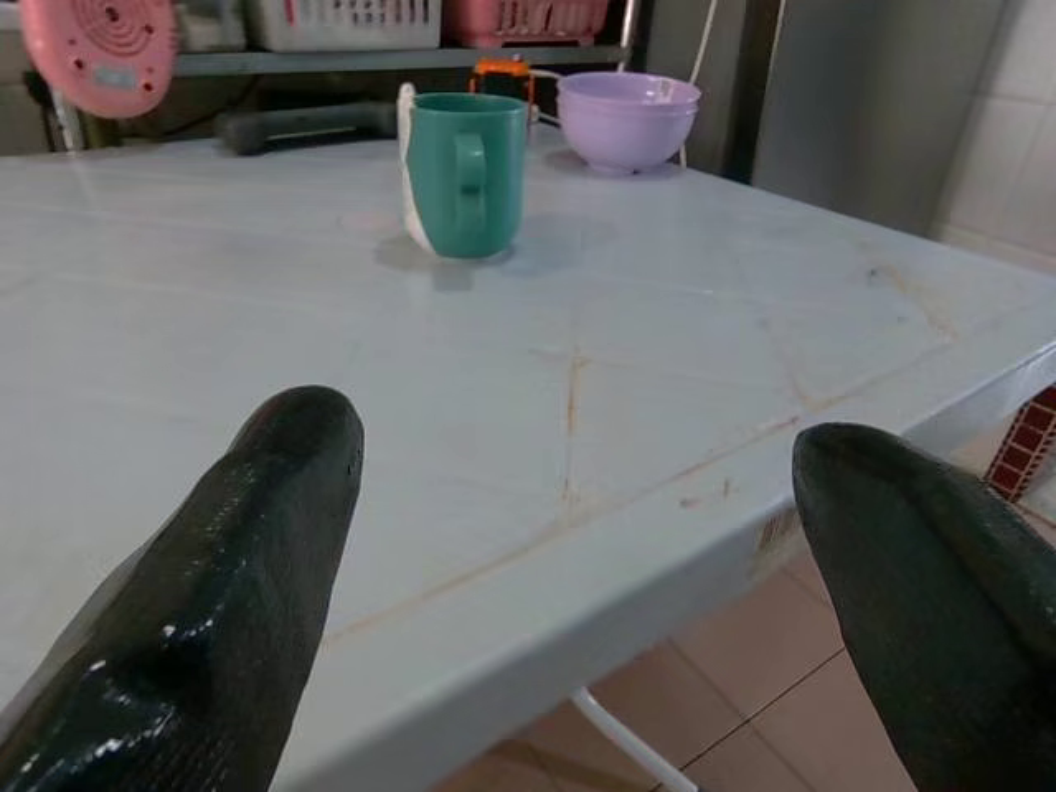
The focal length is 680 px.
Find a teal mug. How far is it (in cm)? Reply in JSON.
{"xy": [459, 139], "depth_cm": 38.8}
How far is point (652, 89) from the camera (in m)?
0.734
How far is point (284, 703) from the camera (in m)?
0.073
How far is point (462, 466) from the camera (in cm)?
27.0
